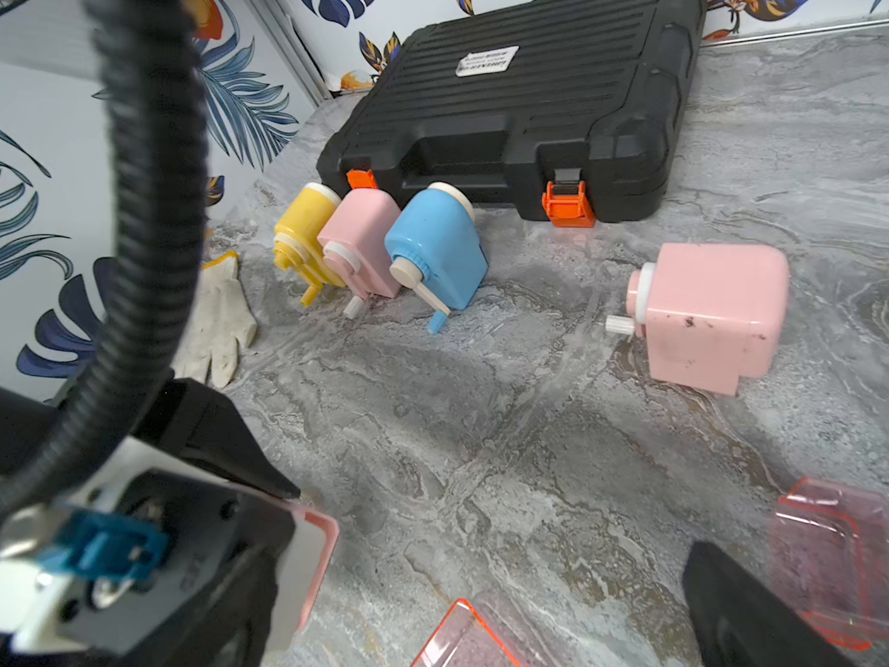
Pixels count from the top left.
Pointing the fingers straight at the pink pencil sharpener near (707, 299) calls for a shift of 114 millimetres to the right and 1 millimetre up.
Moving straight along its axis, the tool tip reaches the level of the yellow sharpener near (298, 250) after 330 millimetres.
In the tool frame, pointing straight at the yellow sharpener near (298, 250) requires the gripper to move down.
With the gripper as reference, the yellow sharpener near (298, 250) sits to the left.
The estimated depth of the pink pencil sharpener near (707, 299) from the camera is 221 millimetres.
